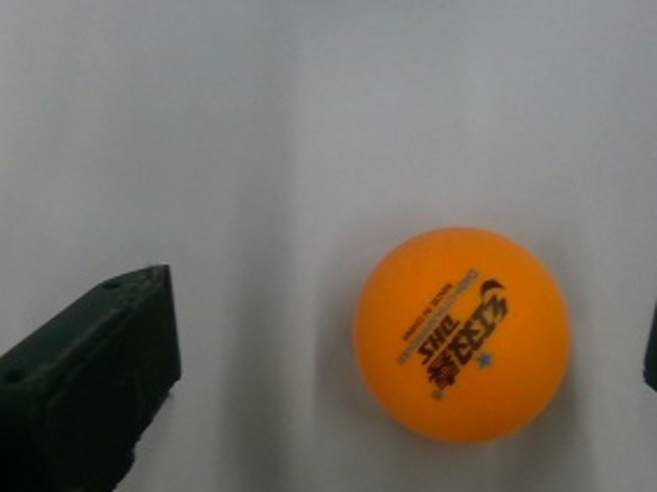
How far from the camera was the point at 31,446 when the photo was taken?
5.8 cm

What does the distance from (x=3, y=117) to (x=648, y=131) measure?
0.552ft

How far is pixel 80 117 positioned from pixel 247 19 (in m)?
0.051

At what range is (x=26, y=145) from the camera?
0.139 meters

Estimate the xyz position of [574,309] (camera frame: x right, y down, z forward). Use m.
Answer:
(0.059, 0.015, 0.115)

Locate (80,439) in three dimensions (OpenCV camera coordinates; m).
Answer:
(-0.031, 0.024, 0.064)

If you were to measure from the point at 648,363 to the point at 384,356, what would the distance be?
4.6 cm

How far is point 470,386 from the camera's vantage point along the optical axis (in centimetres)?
7.8

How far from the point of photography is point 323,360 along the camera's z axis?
120 millimetres

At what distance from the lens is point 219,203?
0.427 feet

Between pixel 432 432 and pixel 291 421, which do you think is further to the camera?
pixel 291 421

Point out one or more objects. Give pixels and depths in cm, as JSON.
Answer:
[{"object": "orange ball", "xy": [460, 333], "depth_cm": 7.8}]

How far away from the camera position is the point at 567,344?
0.281 feet

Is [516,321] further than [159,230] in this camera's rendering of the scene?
No

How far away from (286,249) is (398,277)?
0.150 feet

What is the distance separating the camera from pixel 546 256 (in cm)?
11.8

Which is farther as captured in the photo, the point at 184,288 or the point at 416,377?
the point at 184,288

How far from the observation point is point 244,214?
5.08 inches
